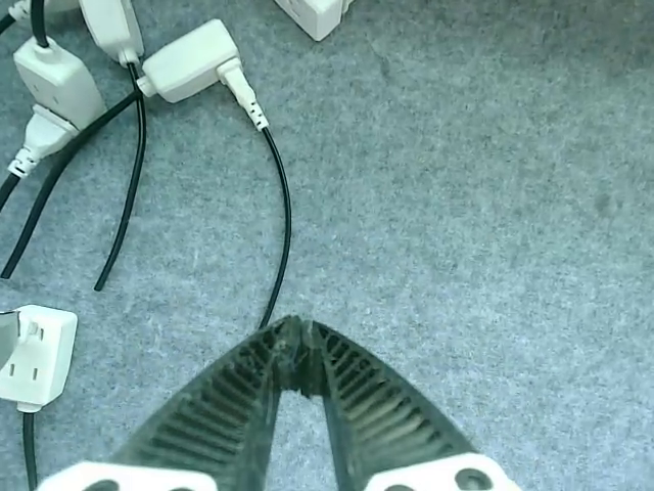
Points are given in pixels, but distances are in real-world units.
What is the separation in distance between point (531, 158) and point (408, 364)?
149mm

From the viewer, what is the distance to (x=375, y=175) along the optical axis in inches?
11.01

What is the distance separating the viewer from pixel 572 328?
0.936 ft

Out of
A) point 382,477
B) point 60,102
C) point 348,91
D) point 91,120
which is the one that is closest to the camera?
point 382,477

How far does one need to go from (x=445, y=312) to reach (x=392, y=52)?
0.162 m

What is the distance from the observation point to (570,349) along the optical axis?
0.285m

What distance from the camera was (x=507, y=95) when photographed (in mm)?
288

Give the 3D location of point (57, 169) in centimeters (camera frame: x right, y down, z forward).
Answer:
(-15.2, -4.2, 25.2)

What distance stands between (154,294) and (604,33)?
0.322m

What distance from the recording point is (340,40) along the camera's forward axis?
0.921 ft

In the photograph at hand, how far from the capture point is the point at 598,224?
29.0 cm

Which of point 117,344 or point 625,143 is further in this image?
point 625,143

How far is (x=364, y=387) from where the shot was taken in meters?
0.103

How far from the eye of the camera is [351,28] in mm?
281

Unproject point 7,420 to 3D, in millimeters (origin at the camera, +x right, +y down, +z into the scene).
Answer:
(-187, 99, 261)

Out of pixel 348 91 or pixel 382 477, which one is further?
pixel 348 91

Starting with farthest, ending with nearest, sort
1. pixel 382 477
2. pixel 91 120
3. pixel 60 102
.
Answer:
1. pixel 91 120
2. pixel 60 102
3. pixel 382 477

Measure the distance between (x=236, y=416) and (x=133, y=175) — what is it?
20.7 cm

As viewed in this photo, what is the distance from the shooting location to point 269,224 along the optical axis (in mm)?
274

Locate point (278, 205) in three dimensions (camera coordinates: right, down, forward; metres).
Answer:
(-0.035, -0.024, 0.274)

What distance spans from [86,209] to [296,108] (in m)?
0.135

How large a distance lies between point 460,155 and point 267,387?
222mm

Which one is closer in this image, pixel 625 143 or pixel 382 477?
pixel 382 477
